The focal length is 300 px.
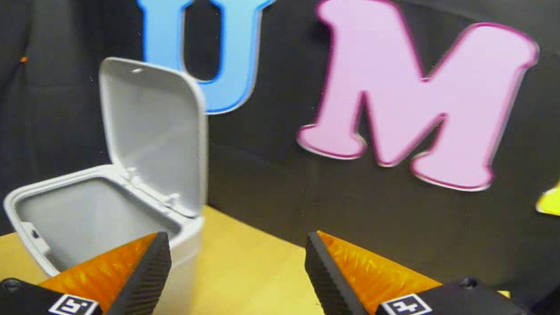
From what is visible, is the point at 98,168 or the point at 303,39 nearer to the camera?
the point at 98,168

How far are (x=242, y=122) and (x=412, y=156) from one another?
0.32 metres

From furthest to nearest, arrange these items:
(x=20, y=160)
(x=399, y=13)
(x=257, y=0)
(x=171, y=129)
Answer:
(x=20, y=160) > (x=257, y=0) > (x=399, y=13) > (x=171, y=129)

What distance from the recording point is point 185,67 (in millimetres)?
535

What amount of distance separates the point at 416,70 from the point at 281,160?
0.31 meters

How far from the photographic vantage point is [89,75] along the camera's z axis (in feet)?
2.07

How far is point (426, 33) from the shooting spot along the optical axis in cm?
33.6

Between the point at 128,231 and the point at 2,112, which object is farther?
the point at 2,112

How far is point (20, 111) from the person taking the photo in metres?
0.55

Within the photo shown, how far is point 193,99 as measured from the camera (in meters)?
0.24

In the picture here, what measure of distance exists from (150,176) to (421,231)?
19.14 inches

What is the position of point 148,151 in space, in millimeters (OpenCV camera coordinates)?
(-160, -5, 322)

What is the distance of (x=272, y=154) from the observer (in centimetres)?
55.0

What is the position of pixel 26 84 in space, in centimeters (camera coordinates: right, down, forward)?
(-67.8, -20.2, 51.9)

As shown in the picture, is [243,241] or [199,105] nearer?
[199,105]

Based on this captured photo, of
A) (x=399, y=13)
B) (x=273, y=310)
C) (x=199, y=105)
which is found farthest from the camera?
(x=273, y=310)

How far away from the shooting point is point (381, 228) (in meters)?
0.53

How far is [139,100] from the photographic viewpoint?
0.29 m

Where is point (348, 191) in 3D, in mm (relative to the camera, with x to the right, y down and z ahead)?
(128, 72, 516)

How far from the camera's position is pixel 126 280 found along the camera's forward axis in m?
0.09

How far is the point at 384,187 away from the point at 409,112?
15.8 centimetres

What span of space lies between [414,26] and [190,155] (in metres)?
0.36

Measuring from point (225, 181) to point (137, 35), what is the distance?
1.434 ft
